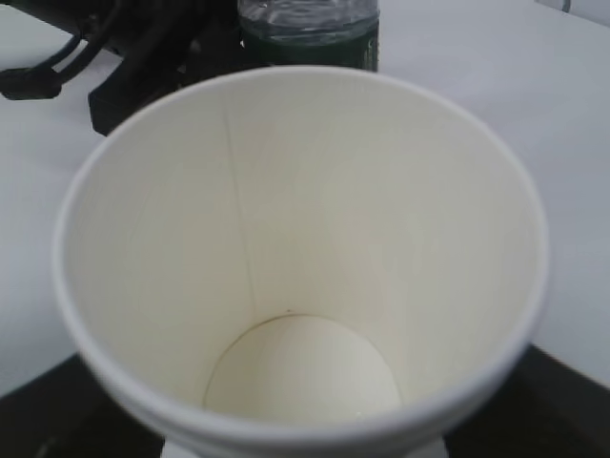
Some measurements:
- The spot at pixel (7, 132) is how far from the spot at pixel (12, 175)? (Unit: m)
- About 0.068 meters
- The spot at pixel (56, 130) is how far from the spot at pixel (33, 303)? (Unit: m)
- About 0.179 meters
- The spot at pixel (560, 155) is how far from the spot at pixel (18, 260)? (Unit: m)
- About 0.312 meters
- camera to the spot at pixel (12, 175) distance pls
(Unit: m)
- About 0.304 meters
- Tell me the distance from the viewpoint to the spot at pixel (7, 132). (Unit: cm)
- About 35.1 centimeters
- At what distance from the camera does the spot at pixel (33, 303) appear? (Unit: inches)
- About 8.4 inches
